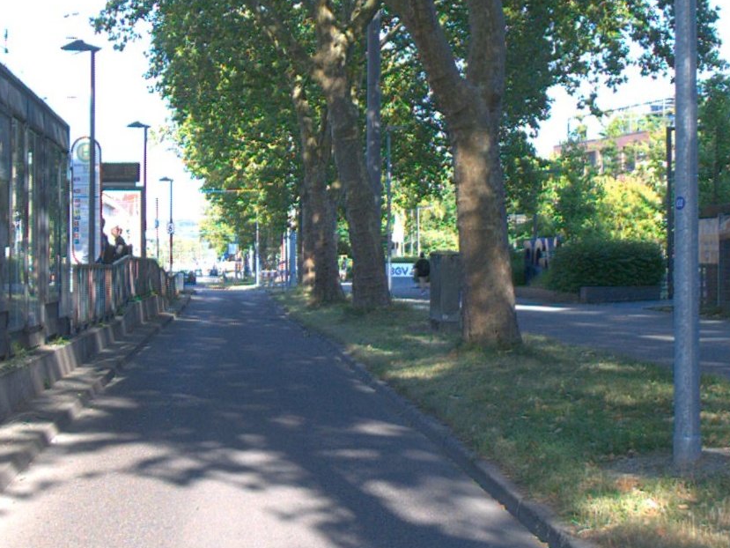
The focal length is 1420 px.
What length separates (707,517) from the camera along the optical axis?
24.6ft

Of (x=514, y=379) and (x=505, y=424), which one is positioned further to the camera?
(x=514, y=379)

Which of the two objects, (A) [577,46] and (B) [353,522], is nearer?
(B) [353,522]

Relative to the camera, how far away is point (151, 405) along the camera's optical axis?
47.9ft

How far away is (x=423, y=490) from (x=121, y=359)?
439 inches

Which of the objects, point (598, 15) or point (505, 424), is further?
point (598, 15)

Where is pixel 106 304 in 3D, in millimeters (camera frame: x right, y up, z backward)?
(-4344, -489, -23599)

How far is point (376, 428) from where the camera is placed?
13.0 metres

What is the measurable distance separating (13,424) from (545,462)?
4598 mm

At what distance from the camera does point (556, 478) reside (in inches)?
357

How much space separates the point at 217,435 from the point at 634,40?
2261cm

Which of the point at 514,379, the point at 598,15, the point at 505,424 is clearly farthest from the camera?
the point at 598,15

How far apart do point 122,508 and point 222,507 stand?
24.4 inches

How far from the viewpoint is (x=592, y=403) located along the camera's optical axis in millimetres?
12248

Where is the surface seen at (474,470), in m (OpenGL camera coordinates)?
(0.81, -1.39, -10.65)

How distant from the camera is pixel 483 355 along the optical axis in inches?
660

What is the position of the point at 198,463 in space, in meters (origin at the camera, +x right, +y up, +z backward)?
(-1.24, -1.35, -10.56)

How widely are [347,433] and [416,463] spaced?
70.1 inches

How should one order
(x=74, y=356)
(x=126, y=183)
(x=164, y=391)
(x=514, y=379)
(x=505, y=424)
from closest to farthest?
1. (x=505, y=424)
2. (x=514, y=379)
3. (x=164, y=391)
4. (x=74, y=356)
5. (x=126, y=183)

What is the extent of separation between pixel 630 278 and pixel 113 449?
31095 millimetres

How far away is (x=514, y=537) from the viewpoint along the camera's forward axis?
8.11 metres

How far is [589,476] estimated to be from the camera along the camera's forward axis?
8853 millimetres

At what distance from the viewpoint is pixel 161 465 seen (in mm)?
10274
